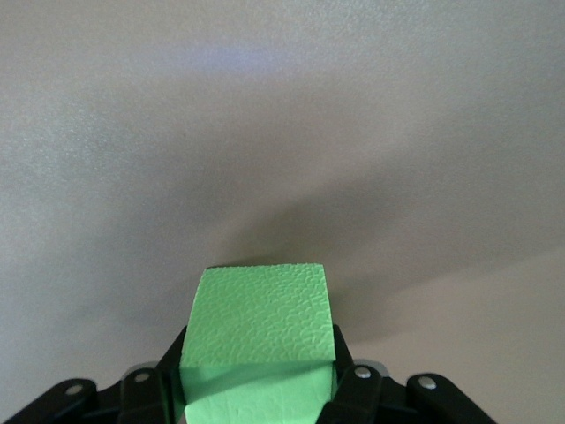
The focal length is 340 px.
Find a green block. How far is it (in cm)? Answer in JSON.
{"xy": [258, 358], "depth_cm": 11.8}
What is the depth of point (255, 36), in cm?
13.1
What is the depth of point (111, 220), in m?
0.162
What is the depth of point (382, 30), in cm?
13.0
